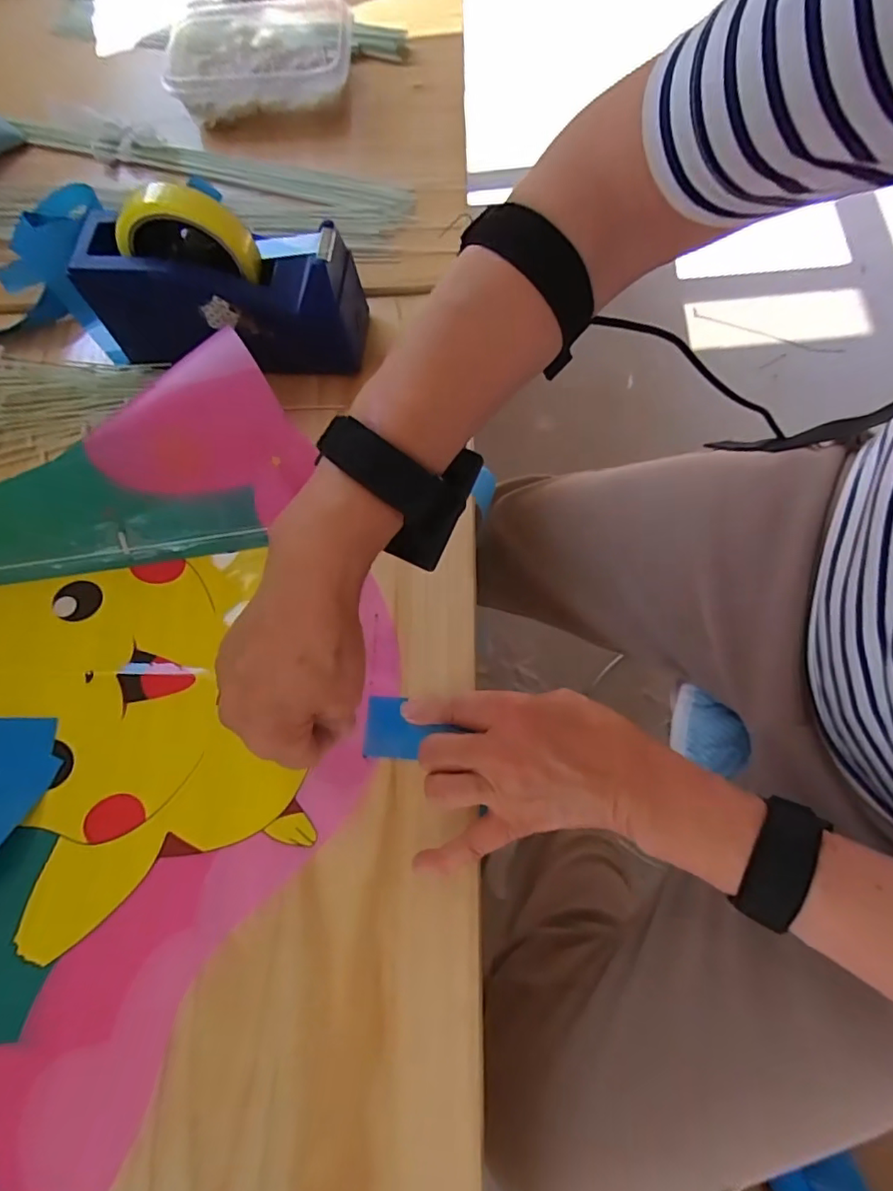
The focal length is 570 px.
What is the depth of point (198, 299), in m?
0.41
